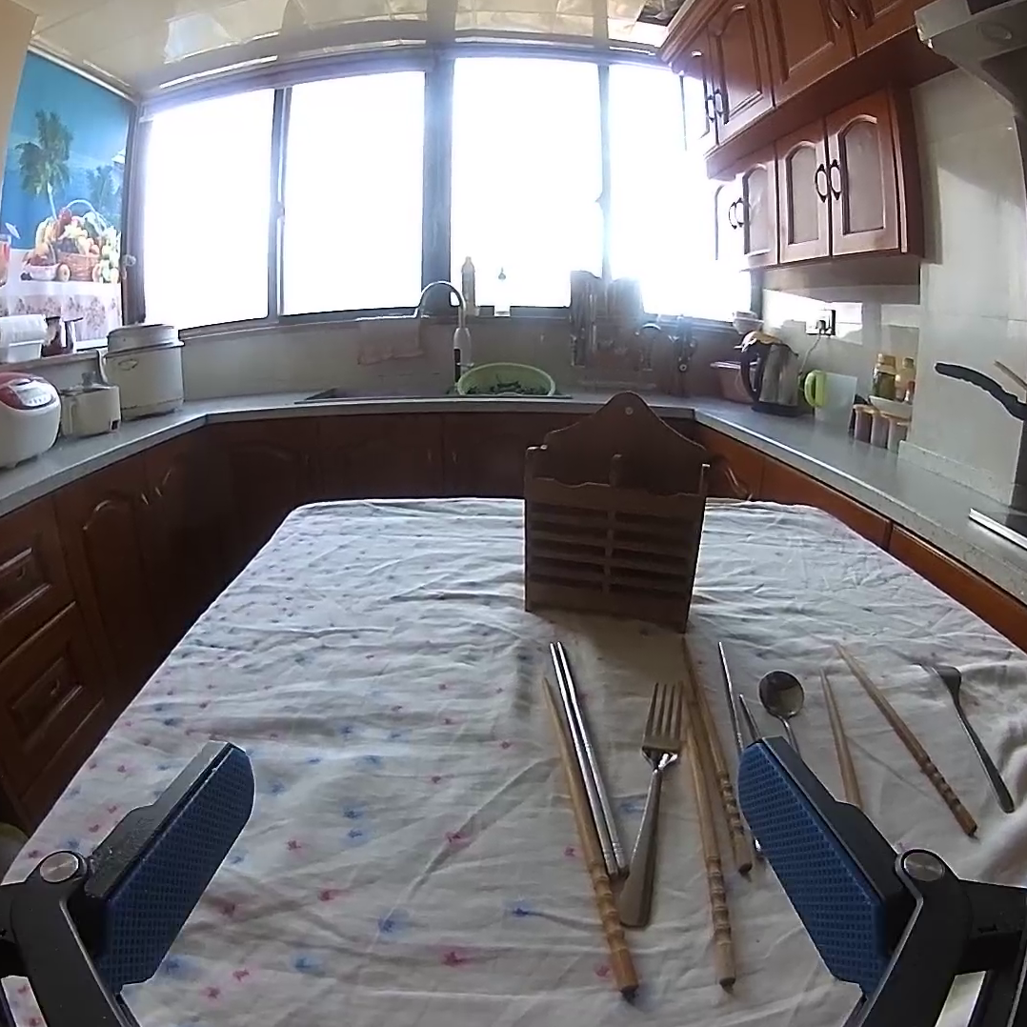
The brown wooden utensil holder located at (617, 483) is roughly 14.5 cm across.
Seen from the camera, the white flowered cloth located at (385, 996) lies at a depth of 18.7 cm.
